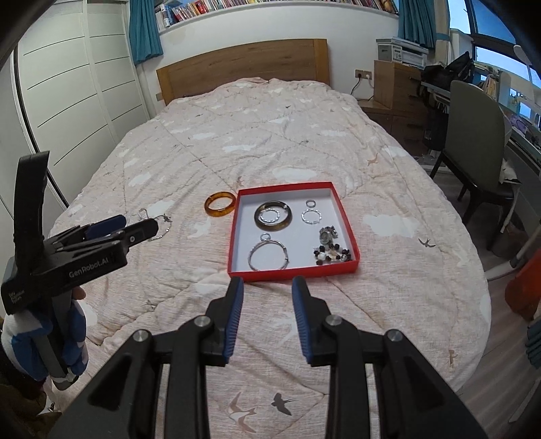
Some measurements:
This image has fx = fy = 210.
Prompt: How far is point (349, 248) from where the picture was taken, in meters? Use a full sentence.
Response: The z-distance from the camera to point (349, 248) is 0.338 m.

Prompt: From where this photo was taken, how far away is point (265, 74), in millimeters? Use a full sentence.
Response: The camera sees point (265, 74) at a depth of 1427 mm.

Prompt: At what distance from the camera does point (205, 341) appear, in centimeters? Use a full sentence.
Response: Relative to the camera, point (205, 341) sits at a depth of 6.6 cm.

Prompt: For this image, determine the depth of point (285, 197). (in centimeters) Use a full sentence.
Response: From where the picture was taken, point (285, 197) is about 45.0 cm away.

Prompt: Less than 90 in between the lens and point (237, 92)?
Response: Yes

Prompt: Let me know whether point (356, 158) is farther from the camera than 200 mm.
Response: Yes

